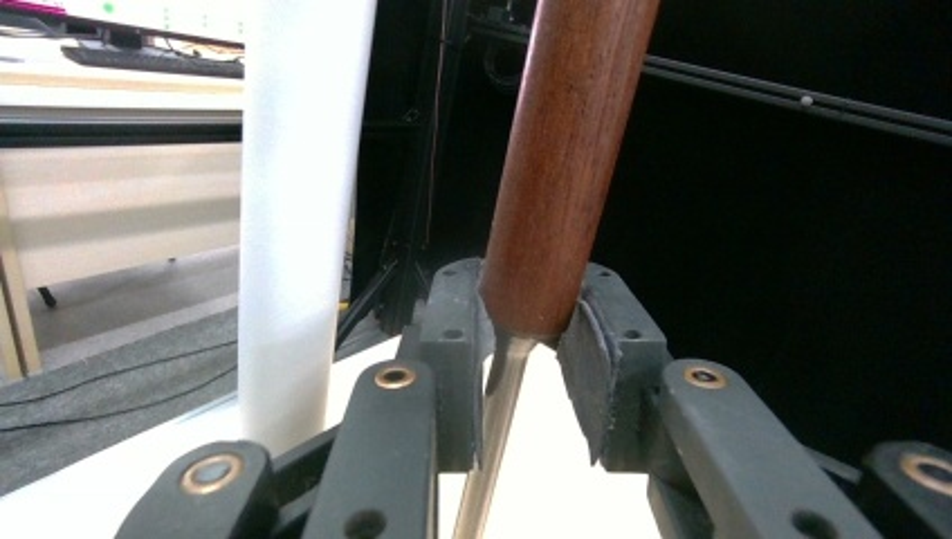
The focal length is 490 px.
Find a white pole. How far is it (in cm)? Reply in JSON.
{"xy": [297, 214], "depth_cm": 8.0}
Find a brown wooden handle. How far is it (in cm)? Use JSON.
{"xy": [566, 169], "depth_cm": 7.9}
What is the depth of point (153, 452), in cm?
38.1
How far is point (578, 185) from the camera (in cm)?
8.1
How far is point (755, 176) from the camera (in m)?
1.063
